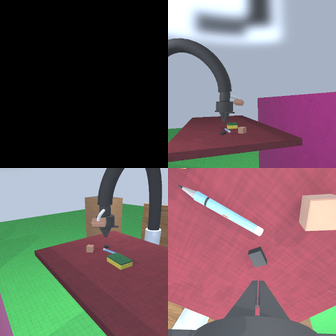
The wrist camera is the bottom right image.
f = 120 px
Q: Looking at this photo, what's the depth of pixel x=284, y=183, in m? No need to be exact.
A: 0.12 m
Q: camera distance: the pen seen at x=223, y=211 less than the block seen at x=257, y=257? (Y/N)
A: Y
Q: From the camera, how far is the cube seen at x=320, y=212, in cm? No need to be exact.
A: 10 cm
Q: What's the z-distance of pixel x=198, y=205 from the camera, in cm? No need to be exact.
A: 14 cm
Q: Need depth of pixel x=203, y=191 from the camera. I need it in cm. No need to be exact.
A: 13 cm
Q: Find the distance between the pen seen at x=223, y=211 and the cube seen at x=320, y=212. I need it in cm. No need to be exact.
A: 10 cm
